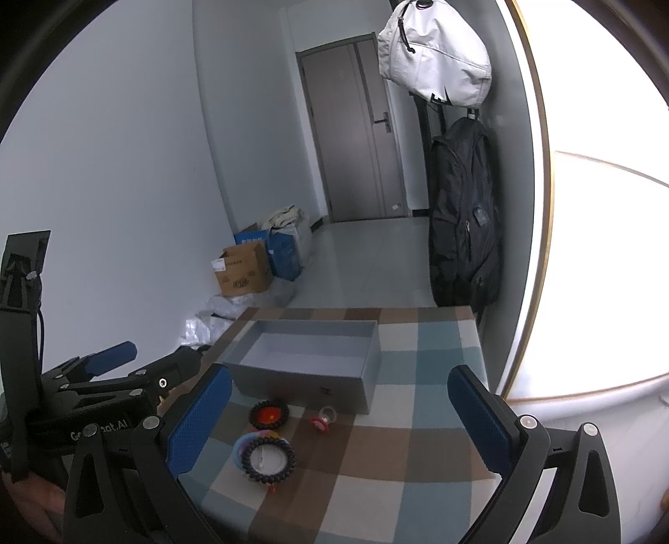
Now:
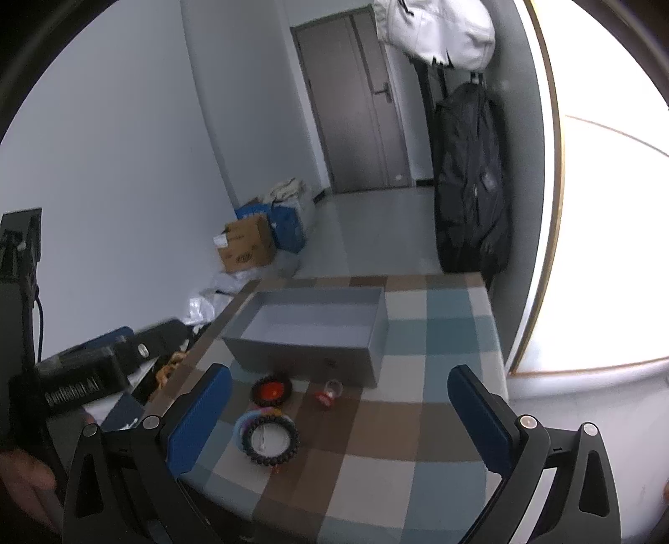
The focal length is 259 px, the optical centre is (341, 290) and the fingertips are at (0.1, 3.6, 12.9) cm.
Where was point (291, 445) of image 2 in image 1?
[288, 465]
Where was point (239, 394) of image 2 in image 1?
[238, 417]
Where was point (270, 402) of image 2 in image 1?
[267, 425]
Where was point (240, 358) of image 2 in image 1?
[238, 383]
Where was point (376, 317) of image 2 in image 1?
[370, 348]
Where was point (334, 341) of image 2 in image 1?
[329, 370]
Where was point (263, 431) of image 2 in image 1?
[261, 451]
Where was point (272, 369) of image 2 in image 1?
[270, 395]
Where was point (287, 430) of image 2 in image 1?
[284, 451]
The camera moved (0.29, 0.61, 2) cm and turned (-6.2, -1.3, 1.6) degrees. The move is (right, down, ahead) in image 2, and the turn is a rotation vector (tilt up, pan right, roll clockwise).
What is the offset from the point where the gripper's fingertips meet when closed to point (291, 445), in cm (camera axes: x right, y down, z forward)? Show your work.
In image 1: (288, 465)
Lens distortion: too large to triangulate
Depth ≈ 19.1 cm
Right of the camera ≈ -4.3 cm
Down from the camera ≈ 13.3 cm
Offset = (right, down, depth) - fingertips = (-4.3, 13.3, 19.1) - (0.1, 3.6, 12.9) = (-4.4, 9.7, 6.2) cm
Would the fingertips close on that exact spot? no
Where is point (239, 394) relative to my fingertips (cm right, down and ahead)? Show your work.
In image 1: (238, 417)
Lens distortion: too large to triangulate
Depth ≈ 28.1 cm
Right of the camera ≈ -12.5 cm
Down from the camera ≈ 12.7 cm
Offset = (right, down, depth) - fingertips = (-12.5, 12.7, 28.1) - (0.1, 3.6, 12.9) = (-12.6, 9.1, 15.2) cm
Would the fingertips close on that exact spot? no
